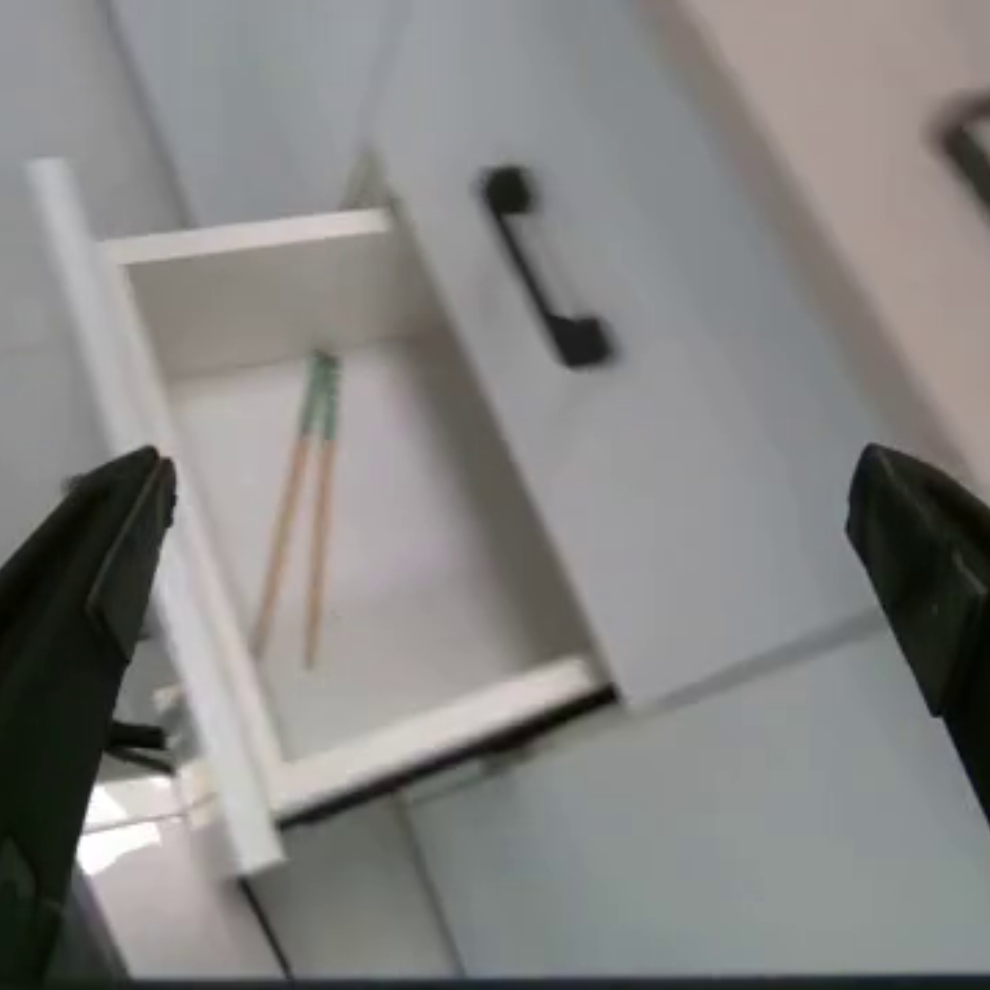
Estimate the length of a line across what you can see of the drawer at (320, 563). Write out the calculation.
Real span ≈ 33.0 cm
Opposite edges: (172, 235), (415, 774)
Span in pixels = √((415 − 172)² + (774 − 235)²) = 591 px
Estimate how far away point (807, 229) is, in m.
0.266
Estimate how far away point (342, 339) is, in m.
0.670
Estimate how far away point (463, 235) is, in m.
0.485
